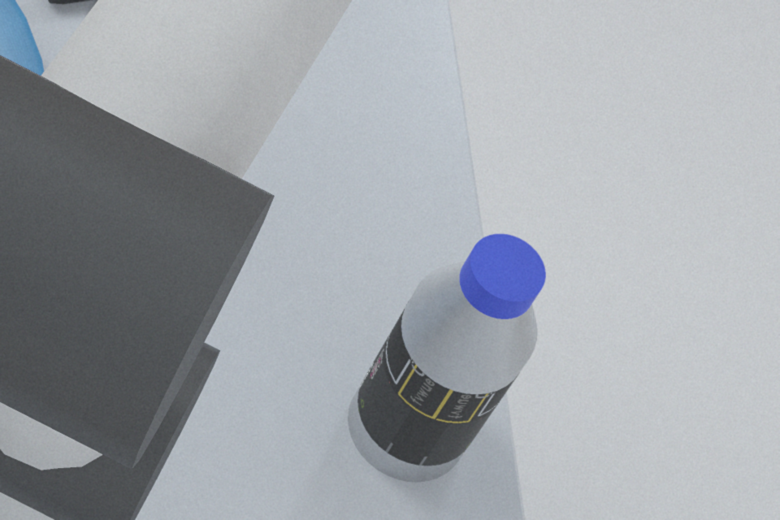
sensor-to-point at (508, 236) distance ... 829 mm
the bottle located at (448, 361) z-depth ... 836 mm
closest to lens, the point at (291, 180) or the point at (535, 6) ... the point at (291, 180)
3D distance between the point at (49, 491) and the bottle located at (448, 361) ... 221 mm
